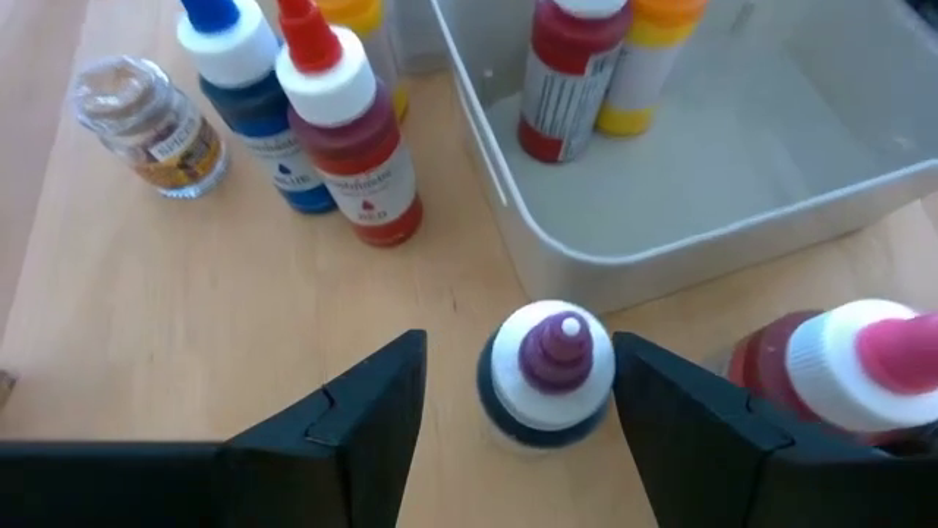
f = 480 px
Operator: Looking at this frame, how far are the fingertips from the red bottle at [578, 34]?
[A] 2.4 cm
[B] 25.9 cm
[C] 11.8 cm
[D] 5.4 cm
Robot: [C]
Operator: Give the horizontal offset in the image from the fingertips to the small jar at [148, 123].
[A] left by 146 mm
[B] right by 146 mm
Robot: [A]
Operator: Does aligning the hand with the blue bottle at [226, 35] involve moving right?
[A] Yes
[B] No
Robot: [B]
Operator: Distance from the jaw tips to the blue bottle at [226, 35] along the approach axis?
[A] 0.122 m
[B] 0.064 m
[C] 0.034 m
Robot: [B]
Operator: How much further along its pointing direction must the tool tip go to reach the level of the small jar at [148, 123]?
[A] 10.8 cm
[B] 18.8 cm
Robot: [A]
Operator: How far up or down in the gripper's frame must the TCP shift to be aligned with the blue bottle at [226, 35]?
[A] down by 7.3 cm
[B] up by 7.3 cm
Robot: [B]
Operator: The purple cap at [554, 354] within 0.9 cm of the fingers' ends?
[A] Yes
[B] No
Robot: [B]
